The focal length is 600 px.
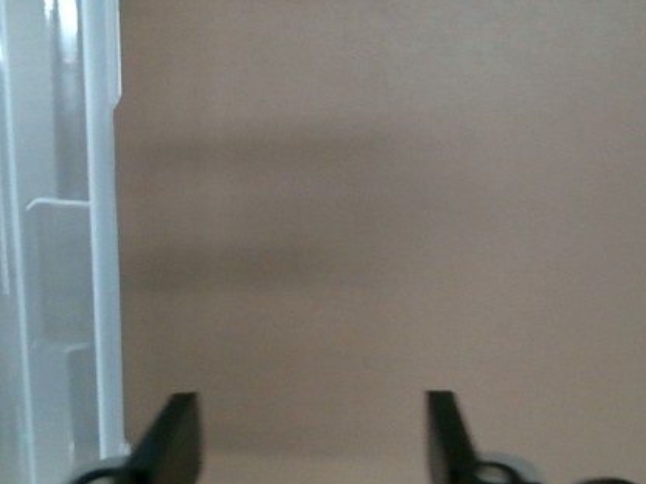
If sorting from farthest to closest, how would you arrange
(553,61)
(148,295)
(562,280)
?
1. (148,295)
2. (562,280)
3. (553,61)

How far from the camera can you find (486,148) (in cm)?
46.8

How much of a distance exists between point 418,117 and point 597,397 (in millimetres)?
286

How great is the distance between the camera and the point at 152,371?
54.0cm

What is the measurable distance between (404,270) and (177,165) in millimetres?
205

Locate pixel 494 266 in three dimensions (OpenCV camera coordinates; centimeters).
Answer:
(14.2, 1.9, 49.2)

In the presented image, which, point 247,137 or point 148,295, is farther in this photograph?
point 148,295

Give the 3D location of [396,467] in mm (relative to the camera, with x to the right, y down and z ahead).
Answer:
(66, 200, 545)

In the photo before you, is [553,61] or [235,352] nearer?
[553,61]

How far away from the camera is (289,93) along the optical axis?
0.470 metres

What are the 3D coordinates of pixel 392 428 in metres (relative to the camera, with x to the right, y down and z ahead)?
(0.061, 0.163, 0.536)

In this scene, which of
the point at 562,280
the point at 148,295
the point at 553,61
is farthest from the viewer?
the point at 148,295

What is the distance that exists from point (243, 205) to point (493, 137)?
209mm

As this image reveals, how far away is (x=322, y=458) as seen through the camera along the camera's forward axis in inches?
21.58

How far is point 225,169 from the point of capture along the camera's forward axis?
49.0 cm

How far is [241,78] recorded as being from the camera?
0.470 meters

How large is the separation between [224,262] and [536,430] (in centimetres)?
30.6

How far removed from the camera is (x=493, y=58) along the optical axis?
1.476ft

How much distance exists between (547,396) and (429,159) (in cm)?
23.1

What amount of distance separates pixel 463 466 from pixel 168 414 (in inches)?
2.74

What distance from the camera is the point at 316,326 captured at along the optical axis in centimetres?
51.7

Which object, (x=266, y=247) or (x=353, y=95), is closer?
(x=353, y=95)

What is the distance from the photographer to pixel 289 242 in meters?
0.500
